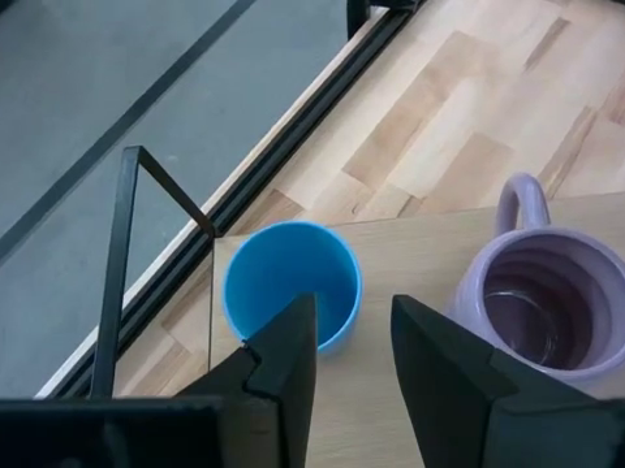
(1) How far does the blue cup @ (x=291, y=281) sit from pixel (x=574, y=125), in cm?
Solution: 32.5 cm.
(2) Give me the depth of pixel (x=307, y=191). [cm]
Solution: 42.5 cm.
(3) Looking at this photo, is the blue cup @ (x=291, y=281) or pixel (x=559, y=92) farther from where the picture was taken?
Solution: Pixel (x=559, y=92).
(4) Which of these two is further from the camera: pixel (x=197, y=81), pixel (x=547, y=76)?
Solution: Pixel (x=197, y=81).
